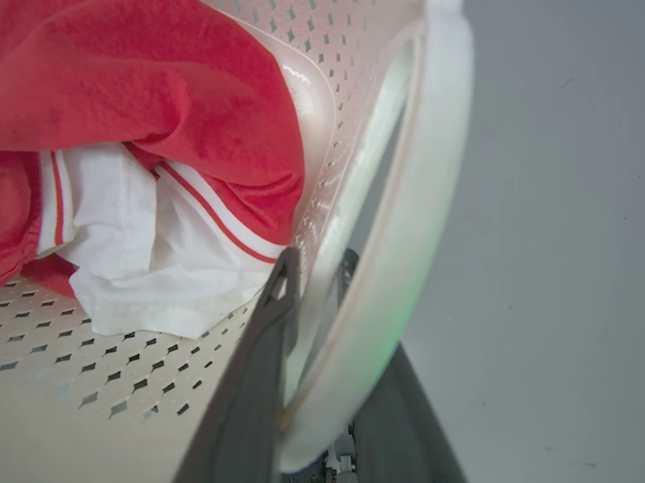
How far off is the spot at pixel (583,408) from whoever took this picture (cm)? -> Estimated at 34.6 cm.
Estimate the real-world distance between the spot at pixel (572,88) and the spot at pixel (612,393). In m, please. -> roughly 0.332 m
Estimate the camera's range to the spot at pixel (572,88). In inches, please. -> Somewhere near 14.3 in.
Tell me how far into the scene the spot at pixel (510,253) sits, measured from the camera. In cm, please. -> It's about 35.5 cm away.
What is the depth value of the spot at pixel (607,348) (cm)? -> Somewhere near 35.3 cm.
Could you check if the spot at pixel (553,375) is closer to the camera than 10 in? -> No.
